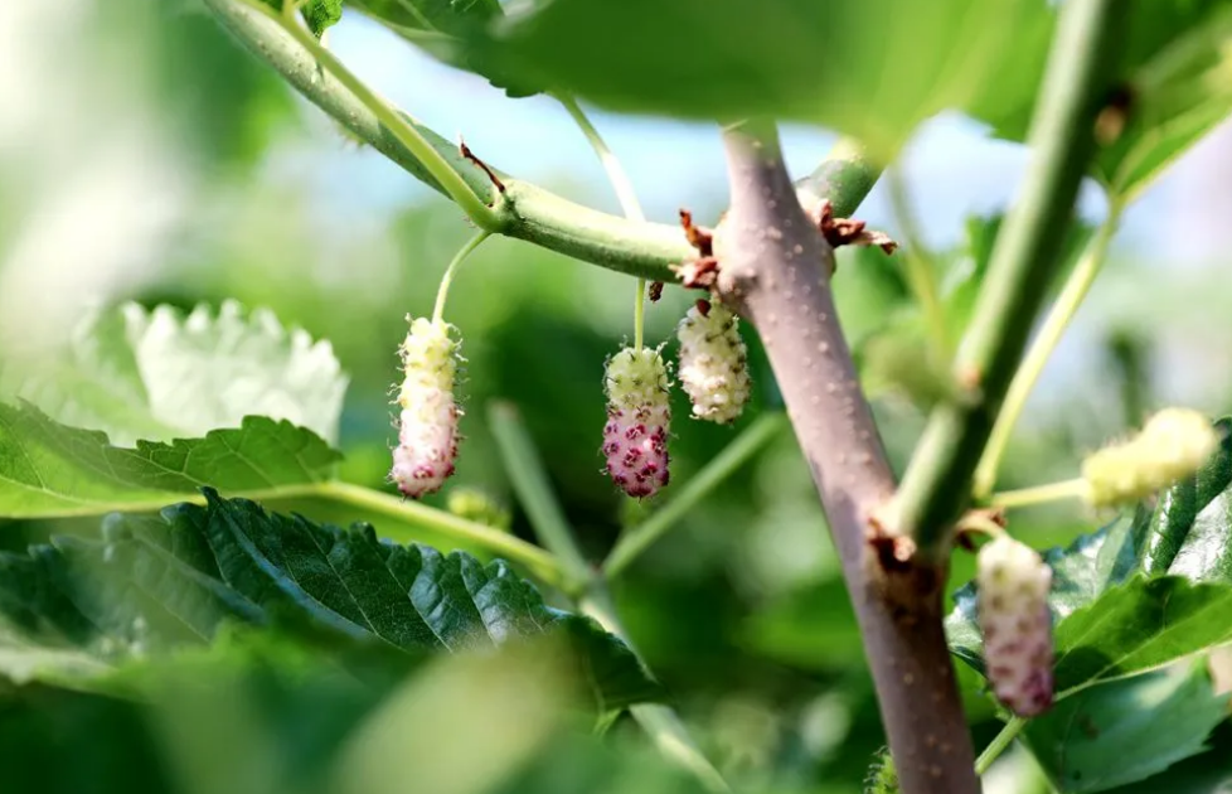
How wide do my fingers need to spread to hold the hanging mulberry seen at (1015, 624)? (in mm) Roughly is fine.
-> 9 millimetres
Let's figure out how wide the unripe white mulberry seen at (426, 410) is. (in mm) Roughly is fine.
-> 9 millimetres
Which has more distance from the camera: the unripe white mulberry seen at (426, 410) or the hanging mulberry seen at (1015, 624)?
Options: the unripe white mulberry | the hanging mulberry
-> the unripe white mulberry
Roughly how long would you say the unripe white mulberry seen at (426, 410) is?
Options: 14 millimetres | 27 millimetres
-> 27 millimetres
